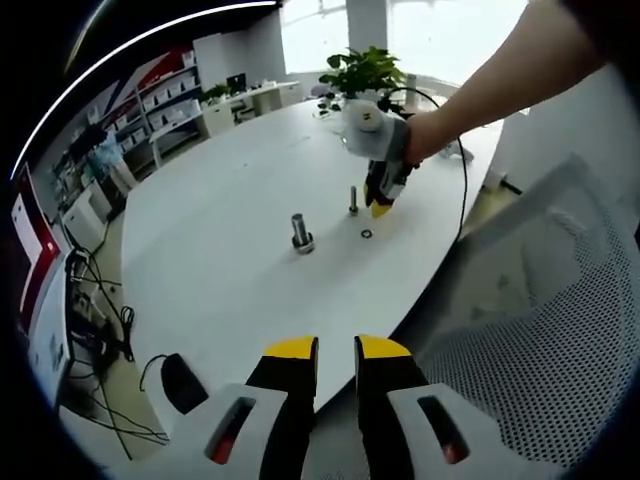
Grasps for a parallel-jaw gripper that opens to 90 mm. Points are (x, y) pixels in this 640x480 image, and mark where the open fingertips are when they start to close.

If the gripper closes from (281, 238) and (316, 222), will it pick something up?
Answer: Yes

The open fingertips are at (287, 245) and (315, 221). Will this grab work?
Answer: Yes

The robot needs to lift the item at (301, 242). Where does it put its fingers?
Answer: [[288, 238], [312, 226]]

